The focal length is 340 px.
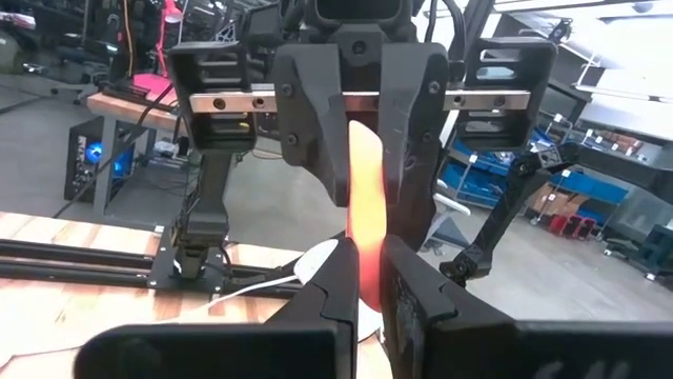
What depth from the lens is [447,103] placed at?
0.570ft

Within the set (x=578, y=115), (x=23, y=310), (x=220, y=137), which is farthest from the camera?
(x=578, y=115)

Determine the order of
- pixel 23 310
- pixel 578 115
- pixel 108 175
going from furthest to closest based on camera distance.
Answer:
pixel 578 115 > pixel 108 175 > pixel 23 310

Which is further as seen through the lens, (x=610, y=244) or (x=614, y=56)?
(x=610, y=244)

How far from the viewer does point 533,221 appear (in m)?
5.749

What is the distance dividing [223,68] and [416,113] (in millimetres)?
98

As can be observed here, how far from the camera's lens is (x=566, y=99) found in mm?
5201

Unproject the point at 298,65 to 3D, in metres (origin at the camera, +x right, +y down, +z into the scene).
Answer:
(-0.018, -0.056, 0.149)

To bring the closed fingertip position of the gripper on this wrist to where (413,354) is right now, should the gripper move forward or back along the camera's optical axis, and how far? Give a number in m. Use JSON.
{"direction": "back", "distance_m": 0.043}

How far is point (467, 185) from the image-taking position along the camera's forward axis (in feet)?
16.459

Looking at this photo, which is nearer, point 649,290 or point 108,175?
point 108,175

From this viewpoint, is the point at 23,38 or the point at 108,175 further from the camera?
the point at 23,38

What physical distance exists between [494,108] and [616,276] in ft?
19.595

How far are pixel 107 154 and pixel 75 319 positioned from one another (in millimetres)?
1647

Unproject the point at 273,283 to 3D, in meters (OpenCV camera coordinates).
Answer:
(-0.119, 0.165, 0.623)

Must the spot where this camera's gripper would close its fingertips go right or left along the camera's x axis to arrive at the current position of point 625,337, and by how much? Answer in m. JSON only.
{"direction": "right", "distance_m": 0.019}

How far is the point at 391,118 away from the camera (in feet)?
0.442

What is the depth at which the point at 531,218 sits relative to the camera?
18.980ft

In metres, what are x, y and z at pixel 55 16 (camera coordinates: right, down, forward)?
(-2.957, -1.843, 3.520)

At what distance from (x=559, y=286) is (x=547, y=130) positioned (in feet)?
9.081

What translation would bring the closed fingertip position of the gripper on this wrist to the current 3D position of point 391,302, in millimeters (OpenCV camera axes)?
(2, 7, -29)

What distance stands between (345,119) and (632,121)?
20.694 ft

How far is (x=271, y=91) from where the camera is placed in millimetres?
177

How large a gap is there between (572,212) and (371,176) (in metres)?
6.513

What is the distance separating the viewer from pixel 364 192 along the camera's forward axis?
0.110 meters

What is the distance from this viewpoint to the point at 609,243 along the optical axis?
17.711ft

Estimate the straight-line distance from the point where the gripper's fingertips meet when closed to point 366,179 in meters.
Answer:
0.024
